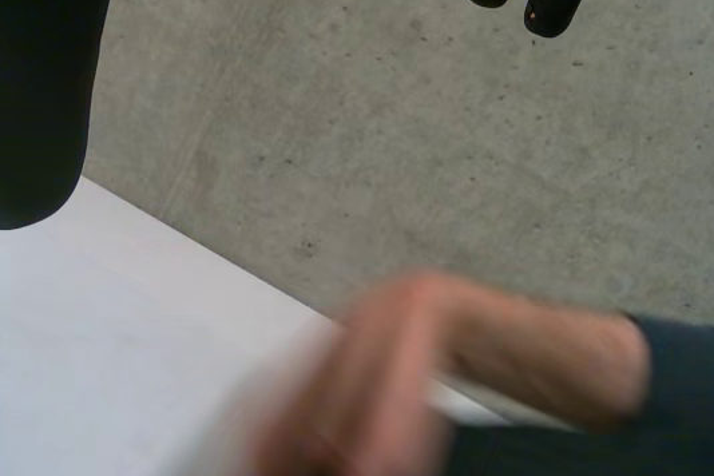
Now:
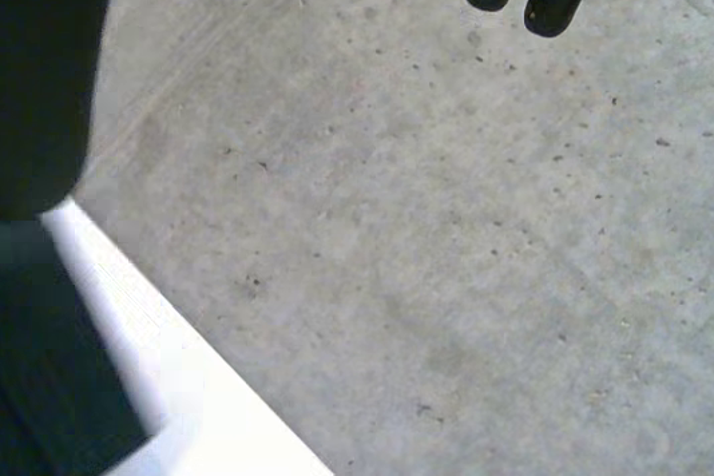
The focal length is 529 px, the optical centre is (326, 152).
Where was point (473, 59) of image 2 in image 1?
[420, 40]
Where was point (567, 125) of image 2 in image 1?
[502, 70]
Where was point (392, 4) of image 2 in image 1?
[348, 16]
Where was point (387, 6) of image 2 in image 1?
[344, 18]
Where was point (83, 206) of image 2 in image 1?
[172, 226]
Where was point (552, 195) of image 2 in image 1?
[504, 126]
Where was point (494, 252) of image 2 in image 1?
[472, 178]
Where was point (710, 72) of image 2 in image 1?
[601, 0]
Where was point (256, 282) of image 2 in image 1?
[309, 245]
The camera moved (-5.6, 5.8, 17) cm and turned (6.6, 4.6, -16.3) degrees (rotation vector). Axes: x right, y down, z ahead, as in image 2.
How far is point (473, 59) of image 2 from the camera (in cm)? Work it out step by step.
Same point in image 1: (420, 40)
Lens distortion: small
With the camera's turn undone = (420, 40) rotated by (-6.6, -4.6, 16.3) degrees = (394, 127)
Disparity in x = 394 - 473 = -79 px
Pixels from centre = 394 - 326 = 68 px
Depth = (focal length * move right - pixels from centre * move ahead) / disparity = (529 * (-5.6) - 68 * 17) / (-79) = (-2962.4 - 1156) / (-79) = -4118.4 / (-79) = 52.1 cm
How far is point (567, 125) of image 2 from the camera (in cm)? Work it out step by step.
Same point in image 1: (502, 70)
Lens distortion: small
With the camera's turn undone = (502, 70) rotated by (-6.6, -4.6, 16.3) degrees = (462, 177)
Disparity in x = 462 - 567 = -105 px
Pixels from centre = 462 - 326 = 136 px
Depth = (focal length * move right - pixels from centre * move ahead) / disparity = (529 * (-5.6) - 136 * 17) / (-105) = (-2962.4 - 2312) / (-105) = -5274.4 / (-105) = 50.2 cm
